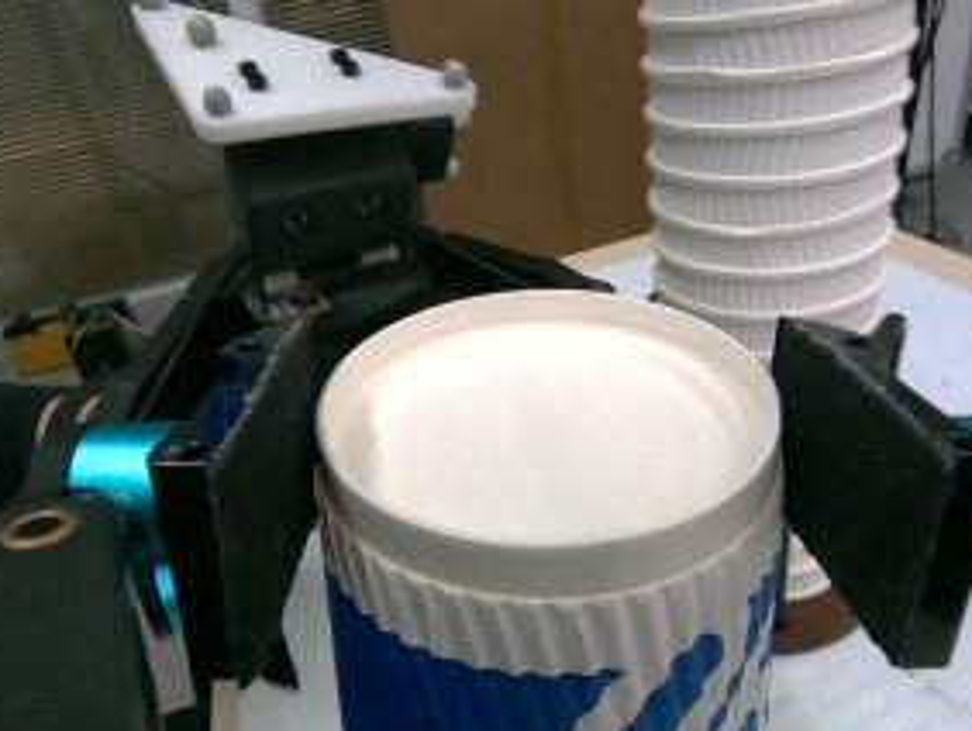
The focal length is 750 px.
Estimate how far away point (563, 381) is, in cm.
10.3
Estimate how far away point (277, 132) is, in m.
0.159
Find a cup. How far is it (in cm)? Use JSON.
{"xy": [549, 422], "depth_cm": 9.6}
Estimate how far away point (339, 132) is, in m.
0.177
